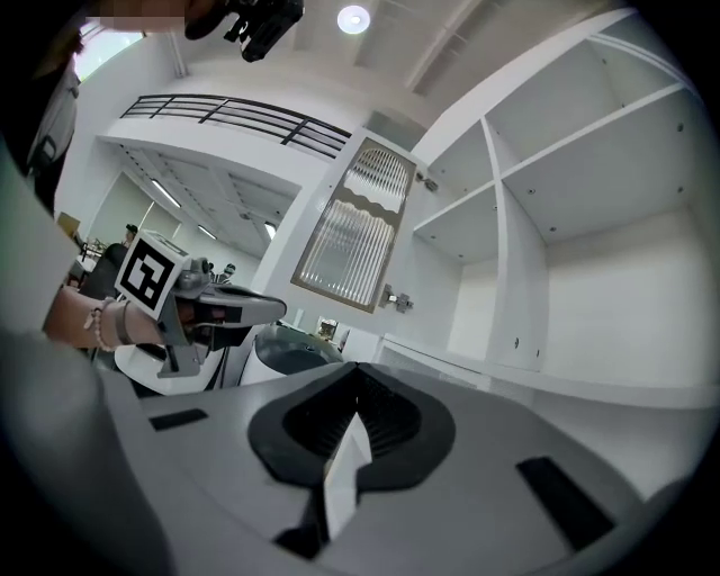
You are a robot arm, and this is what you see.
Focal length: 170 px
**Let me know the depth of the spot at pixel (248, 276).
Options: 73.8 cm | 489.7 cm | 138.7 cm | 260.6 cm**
489.7 cm

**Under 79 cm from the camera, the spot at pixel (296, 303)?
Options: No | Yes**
Yes

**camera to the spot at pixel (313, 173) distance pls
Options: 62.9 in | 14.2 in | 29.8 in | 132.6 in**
62.9 in

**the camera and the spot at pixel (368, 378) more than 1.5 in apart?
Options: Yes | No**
Yes

